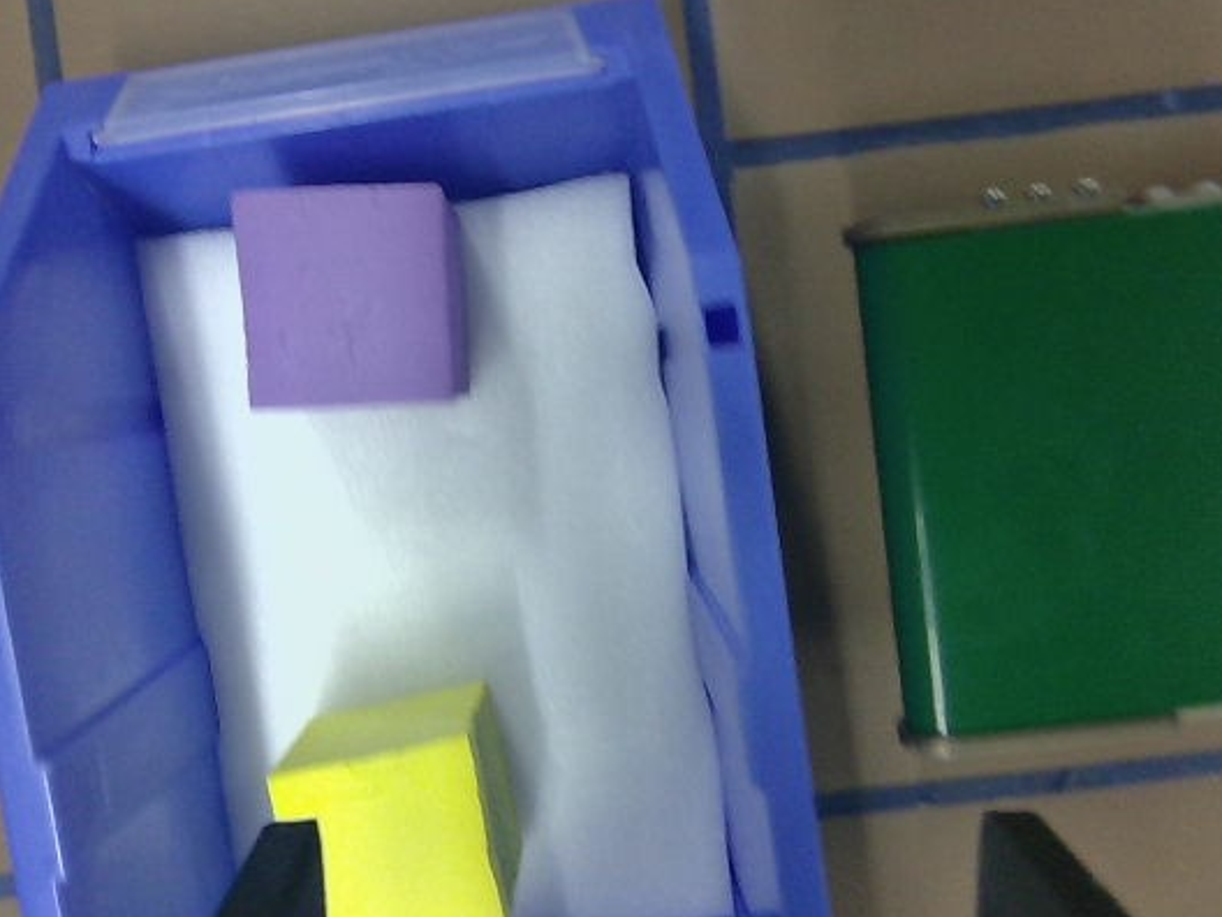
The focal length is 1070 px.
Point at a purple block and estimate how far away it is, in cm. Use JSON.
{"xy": [348, 297], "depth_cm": 30.9}
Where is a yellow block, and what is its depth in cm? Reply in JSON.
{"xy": [396, 825], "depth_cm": 31.1}
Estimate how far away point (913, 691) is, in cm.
33.5
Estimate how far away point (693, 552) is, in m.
0.351
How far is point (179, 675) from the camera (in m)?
0.351
